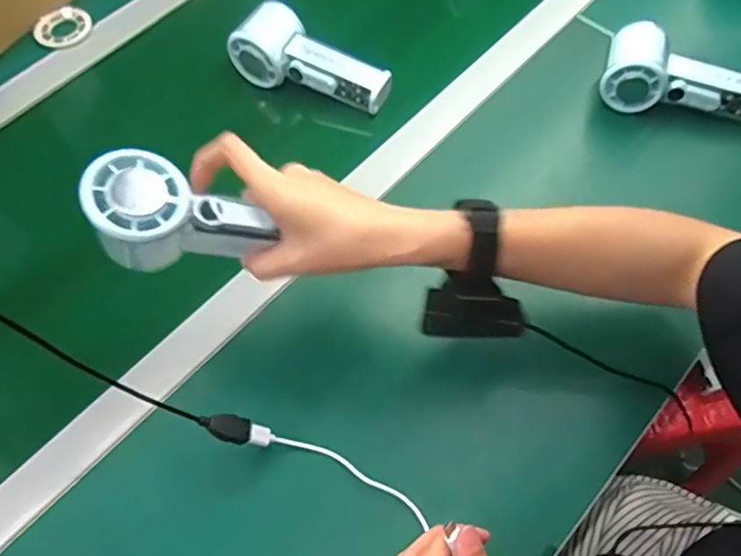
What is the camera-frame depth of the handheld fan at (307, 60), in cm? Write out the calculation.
Edge pixels: (238, 25), (376, 113)
Physical size across the line of sight ≈ 15.7 cm
Apparent size = √((376 - 238)² + (113 - 25)²) = 164 px
Focal length ≈ 590 px
Distance from the camera = focal length · physical size / apparent size = 590 · 15.7 / 164 = 56.5 cm
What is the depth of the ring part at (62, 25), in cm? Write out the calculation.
Edge pixels: (35, 41), (90, 15)
Physical size across the line of sight ≈ 6.4 cm
Apparent size = √((90 - 35)² + (41 - 15)²) = 61 px
Distance from the camera = focal length · physical size / apparent size = 590 · 6.4 / 61 = 61.9 cm
